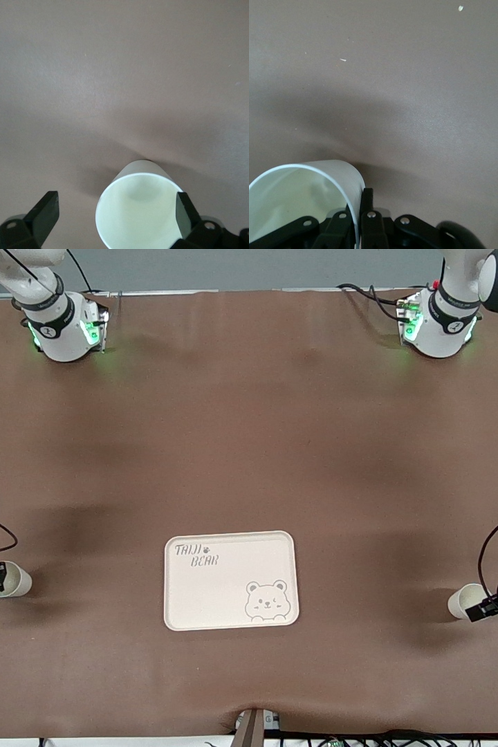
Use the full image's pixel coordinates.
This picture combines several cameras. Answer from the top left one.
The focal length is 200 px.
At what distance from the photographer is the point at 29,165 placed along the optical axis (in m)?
0.250

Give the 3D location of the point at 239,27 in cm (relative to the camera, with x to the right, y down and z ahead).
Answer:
(12.8, -10.8, 22.0)

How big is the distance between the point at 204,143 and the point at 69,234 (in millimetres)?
201

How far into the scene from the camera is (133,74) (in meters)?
0.232

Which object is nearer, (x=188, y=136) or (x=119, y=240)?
(x=119, y=240)

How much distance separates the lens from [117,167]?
24.1 centimetres

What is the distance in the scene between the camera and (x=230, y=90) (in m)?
0.225

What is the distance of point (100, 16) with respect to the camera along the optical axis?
0.757ft

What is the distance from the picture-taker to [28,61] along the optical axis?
0.241 m

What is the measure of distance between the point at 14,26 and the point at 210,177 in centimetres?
29.2

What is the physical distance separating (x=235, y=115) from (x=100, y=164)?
16.8 centimetres

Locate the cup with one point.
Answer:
[136,212]

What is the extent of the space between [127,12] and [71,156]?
0.591 ft

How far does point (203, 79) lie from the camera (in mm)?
227

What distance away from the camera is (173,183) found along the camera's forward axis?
15.2cm

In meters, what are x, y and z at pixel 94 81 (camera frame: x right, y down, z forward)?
(-0.035, -0.050, 0.236)

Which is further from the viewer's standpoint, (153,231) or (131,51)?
(131,51)

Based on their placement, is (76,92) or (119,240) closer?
(119,240)
